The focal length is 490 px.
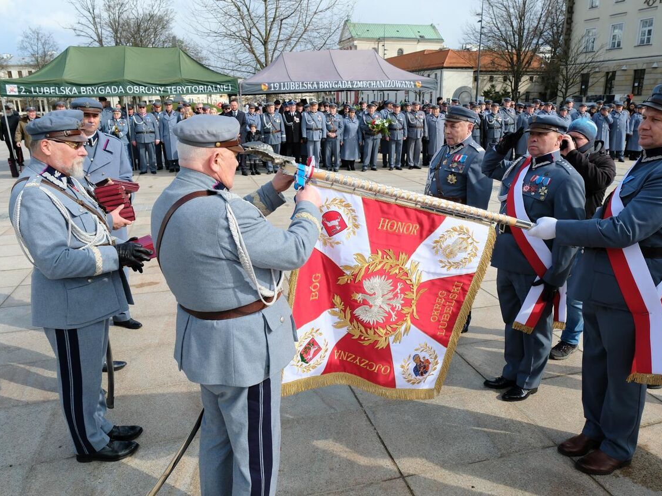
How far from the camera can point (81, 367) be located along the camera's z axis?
2.68 meters

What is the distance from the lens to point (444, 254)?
2.62 meters

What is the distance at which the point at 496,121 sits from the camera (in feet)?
53.4

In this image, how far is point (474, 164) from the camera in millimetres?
4149

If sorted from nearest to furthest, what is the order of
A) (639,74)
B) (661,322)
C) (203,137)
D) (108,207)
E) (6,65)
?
(203,137)
(661,322)
(108,207)
(639,74)
(6,65)

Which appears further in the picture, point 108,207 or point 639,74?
point 639,74

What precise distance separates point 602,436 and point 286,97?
45.2 metres

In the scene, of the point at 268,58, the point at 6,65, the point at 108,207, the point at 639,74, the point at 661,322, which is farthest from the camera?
the point at 6,65

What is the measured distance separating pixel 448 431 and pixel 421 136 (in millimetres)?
13164

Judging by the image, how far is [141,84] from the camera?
13138 millimetres

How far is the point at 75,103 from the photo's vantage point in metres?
4.21

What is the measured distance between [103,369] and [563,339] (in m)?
3.90

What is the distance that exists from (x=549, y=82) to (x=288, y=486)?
43594 mm

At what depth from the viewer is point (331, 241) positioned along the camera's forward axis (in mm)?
2569

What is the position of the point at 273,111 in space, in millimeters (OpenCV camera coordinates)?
(-1709, -4095, 14545)

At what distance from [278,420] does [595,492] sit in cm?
177

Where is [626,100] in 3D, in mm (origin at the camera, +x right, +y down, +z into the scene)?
(13021, -6534, 21694)

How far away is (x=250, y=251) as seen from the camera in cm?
185

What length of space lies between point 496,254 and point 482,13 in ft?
136

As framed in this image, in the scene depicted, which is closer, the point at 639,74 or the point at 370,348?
the point at 370,348

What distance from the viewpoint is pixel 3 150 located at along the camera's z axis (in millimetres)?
22679

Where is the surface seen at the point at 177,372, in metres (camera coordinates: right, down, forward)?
(-1.22, 0.99, 3.85)
